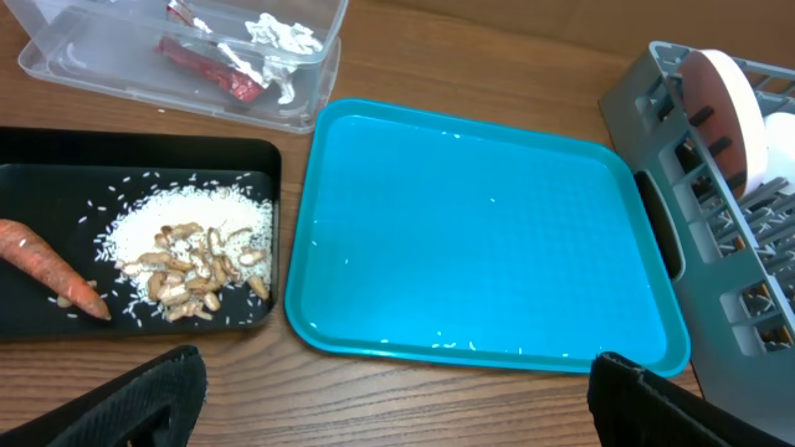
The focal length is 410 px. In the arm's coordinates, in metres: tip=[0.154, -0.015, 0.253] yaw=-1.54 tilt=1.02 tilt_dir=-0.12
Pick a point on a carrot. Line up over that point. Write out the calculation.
Carrot: pixel (26, 250)
Going straight down, the gripper lands at: (318, 437)
Gap right in the image ≈ -0.237 m
Gap up in the image ≈ 0.121 m
Image right, in the arm's axes = (cos(yaw), sin(yaw)) = (cos(-1.54), sin(-1.54)) = (0.031, -1.000)
Image up, in the arm's axes = (-sin(yaw), cos(yaw)) = (1.000, 0.031)
Move = gap right · image right + gap up · image up = -0.237 · (0.031, -1.000) + 0.121 · (1.000, 0.031) = (0.114, 0.241) m
New position = tip + move = (0.154, -0.015) + (0.114, 0.241) = (0.268, 0.226) m
Length of the move = √(0.114² + 0.241²) = 0.267 m
Lined up to begin with (within 0.02 m)? 0.267 ≥ 0.02, so no
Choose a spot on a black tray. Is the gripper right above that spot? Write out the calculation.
Black tray: pixel (62, 165)
Going straight down, the gripper lands at: (318, 437)
Gap right in the image ≈ -0.264 m
Gap up in the image ≈ 0.222 m
Image right, in the arm's axes = (cos(yaw), sin(yaw)) = (cos(-1.54), sin(-1.54)) = (0.031, -1.000)
Image up, in the arm's axes = (-sin(yaw), cos(yaw)) = (1.000, 0.031)
Move = gap right · image right + gap up · image up = -0.264 · (0.031, -1.000) + 0.222 · (1.000, 0.031) = (0.214, 0.271) m
New position = tip + move = (0.154, -0.015) + (0.214, 0.271) = (0.368, 0.256) m
Length of the move = √(0.214² + 0.271²) = 0.345 m
Lined up (within 0.02 m)? 0.345 ≥ 0.02, so no
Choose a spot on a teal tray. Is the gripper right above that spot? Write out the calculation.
Teal tray: pixel (476, 261)
Going straight down, the gripper lands at: (318, 437)
Gap right in the image ≈ 0.147 m
Gap up in the image ≈ 0.170 m
Image right, in the arm's axes = (cos(yaw), sin(yaw)) = (cos(-1.54), sin(-1.54)) = (0.031, -1.000)
Image up, in the arm's axes = (-sin(yaw), cos(yaw)) = (1.000, 0.031)
Move = gap right · image right + gap up · image up = 0.147 · (0.031, -1.000) + 0.170 · (1.000, 0.031) = (0.175, -0.142) m
New position = tip + move = (0.154, -0.015) + (0.175, -0.142) = (0.329, -0.157) m
Length of the move = √(0.175² + (-0.142)²) = 0.225 m
Lined up (within 0.02 m)? 0.225 ≥ 0.02, so no
